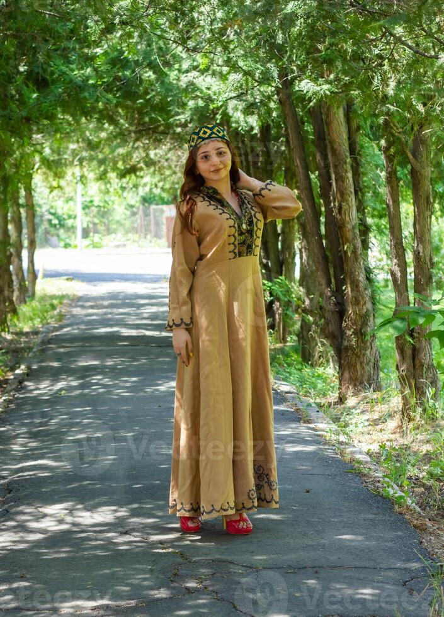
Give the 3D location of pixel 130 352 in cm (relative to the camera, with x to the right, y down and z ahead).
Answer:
(-147, 71, 1345)

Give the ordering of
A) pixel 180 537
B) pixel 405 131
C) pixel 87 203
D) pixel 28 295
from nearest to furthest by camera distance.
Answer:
pixel 180 537
pixel 405 131
pixel 28 295
pixel 87 203

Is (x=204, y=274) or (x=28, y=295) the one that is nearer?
(x=204, y=274)

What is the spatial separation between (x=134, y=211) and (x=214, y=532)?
62771mm

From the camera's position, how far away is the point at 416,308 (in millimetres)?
4855

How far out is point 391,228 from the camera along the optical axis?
27.6 feet

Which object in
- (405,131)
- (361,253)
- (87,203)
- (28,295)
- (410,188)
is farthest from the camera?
(87,203)

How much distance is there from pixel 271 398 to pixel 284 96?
194 inches

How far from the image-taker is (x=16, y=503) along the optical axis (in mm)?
5910

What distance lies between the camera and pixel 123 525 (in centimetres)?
538

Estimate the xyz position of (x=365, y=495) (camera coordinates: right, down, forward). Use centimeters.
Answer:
(104, 135, 602)

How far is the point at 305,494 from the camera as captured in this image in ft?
19.9

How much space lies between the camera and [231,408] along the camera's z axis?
5102 millimetres

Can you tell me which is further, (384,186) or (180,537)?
(384,186)

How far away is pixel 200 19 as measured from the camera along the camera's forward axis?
816 cm

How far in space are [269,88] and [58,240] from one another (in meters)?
56.7

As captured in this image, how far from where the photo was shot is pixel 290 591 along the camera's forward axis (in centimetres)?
428

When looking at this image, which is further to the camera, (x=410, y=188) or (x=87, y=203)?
(x=87, y=203)

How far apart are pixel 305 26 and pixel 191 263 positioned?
7.78ft

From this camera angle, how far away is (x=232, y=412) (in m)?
5.11

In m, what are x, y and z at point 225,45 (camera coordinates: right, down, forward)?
(0.03, -2.64, 8.35)

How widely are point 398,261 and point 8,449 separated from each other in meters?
4.12

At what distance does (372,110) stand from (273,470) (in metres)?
3.60
